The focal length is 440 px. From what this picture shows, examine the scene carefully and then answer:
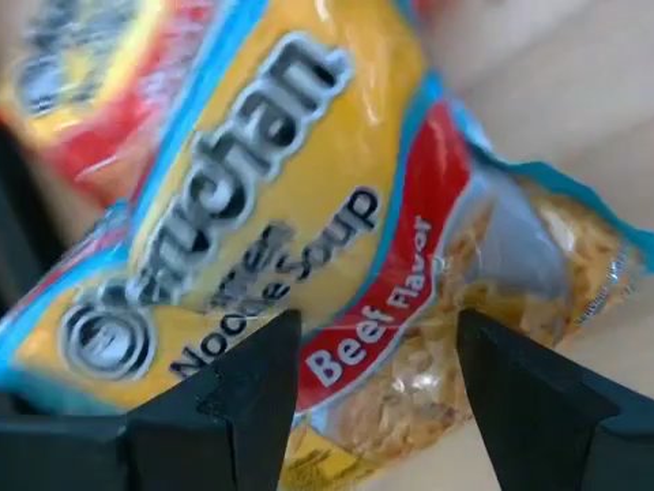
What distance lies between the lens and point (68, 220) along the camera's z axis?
0.19 m

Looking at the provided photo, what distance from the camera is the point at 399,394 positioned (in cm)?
11.0

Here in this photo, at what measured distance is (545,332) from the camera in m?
0.10

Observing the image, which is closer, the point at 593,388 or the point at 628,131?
the point at 593,388

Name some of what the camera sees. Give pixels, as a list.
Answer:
- red band (410, 253)

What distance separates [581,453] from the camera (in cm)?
5.9

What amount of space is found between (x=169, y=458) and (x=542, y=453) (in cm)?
5.8

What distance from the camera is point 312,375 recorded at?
0.345ft

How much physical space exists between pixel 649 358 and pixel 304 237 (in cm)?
9.9

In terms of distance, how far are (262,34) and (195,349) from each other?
0.228 feet

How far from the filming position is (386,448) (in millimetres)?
114

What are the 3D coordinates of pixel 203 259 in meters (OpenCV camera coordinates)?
(-0.026, 0.003, 0.093)

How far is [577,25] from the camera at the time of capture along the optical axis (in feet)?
0.36

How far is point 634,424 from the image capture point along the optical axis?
0.179ft

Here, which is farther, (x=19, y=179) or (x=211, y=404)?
(x=19, y=179)

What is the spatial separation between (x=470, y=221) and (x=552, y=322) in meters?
0.03

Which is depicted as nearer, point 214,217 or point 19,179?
point 214,217

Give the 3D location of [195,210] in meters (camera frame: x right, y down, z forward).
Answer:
(-0.027, -0.007, 0.090)
